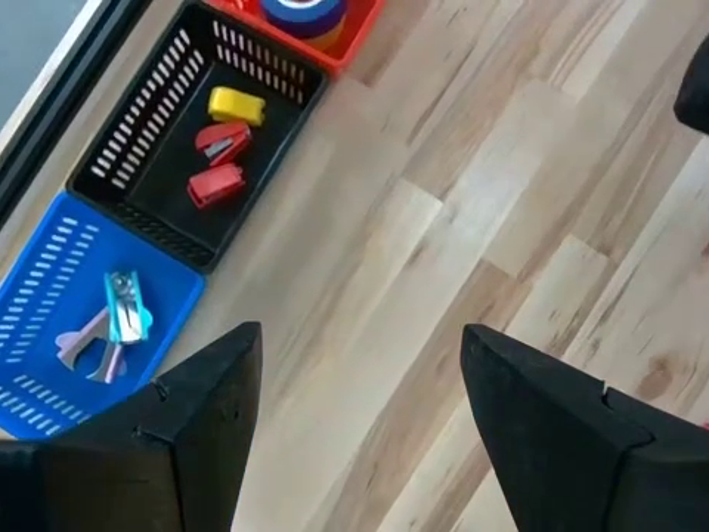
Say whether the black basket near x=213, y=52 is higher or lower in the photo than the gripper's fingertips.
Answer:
higher
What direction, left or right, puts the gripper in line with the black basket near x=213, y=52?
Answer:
left
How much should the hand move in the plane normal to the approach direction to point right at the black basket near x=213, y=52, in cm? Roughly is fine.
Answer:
9 left, 9 up
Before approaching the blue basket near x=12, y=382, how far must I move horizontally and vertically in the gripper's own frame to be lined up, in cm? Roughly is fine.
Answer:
23 left, 14 down
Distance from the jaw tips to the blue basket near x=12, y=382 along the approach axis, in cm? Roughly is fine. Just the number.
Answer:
20
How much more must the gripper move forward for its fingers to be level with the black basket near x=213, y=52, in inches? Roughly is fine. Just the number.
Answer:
12
